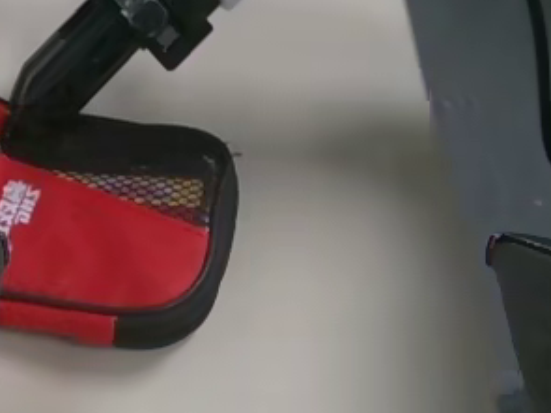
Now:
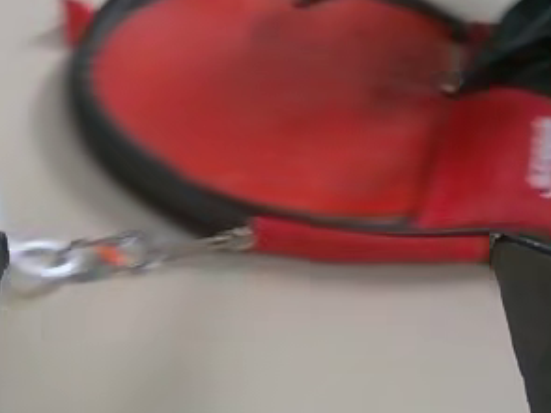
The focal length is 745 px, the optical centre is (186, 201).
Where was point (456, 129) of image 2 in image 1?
out of view
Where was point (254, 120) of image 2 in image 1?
out of view
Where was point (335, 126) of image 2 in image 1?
out of view
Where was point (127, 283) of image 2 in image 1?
out of view
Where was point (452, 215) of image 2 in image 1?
out of view
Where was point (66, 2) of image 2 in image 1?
out of view
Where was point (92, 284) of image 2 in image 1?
out of view
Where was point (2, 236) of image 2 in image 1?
on the gripper
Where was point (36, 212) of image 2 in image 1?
out of view
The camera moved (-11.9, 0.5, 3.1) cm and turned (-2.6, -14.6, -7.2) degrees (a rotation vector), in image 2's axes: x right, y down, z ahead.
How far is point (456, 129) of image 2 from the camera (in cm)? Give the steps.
In image 1: out of view, so can't triangulate
Depth: about 26.3 cm
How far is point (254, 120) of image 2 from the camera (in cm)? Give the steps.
In image 1: out of view, so can't triangulate
Depth: about 27.5 cm
